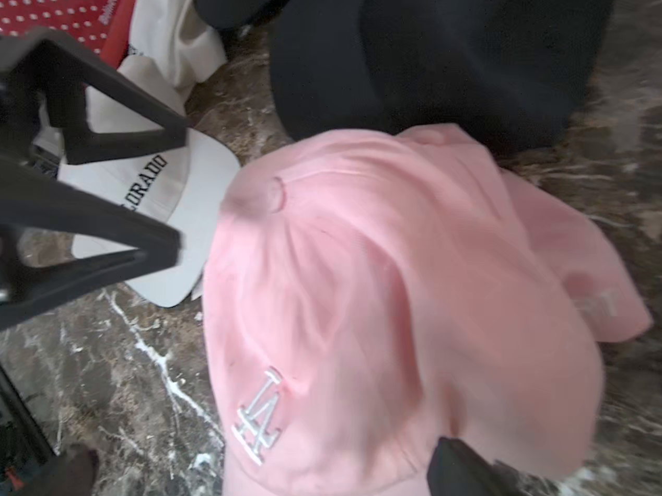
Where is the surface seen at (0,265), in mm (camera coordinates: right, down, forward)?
(-114, 5, 102)

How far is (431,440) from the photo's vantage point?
122 mm

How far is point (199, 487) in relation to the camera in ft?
0.887

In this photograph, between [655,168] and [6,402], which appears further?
[6,402]

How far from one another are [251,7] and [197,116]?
0.405 ft

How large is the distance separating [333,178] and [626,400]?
0.563 feet

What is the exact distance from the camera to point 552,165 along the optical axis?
9.22 inches

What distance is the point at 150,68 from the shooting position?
1.078 feet

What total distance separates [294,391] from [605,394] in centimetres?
15.3

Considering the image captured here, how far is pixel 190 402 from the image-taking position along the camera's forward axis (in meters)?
0.297

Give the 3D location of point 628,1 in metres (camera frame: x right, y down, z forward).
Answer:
(0.167, -0.133, 0.244)

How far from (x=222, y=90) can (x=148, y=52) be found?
0.121 metres

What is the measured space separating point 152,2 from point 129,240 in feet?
1.380

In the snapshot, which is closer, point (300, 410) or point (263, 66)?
point (300, 410)

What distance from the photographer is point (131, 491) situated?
299 mm

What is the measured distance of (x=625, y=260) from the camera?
0.681 ft

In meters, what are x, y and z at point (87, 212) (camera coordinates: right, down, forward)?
(-0.084, -0.012, 0.108)

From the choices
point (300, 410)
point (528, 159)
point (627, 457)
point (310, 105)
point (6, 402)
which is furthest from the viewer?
point (6, 402)

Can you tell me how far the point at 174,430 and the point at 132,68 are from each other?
0.322 m

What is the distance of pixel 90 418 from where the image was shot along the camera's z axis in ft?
1.152

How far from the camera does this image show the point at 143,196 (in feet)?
1.061

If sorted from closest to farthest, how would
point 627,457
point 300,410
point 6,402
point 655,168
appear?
1. point 300,410
2. point 627,457
3. point 655,168
4. point 6,402

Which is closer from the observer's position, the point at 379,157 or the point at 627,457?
the point at 379,157
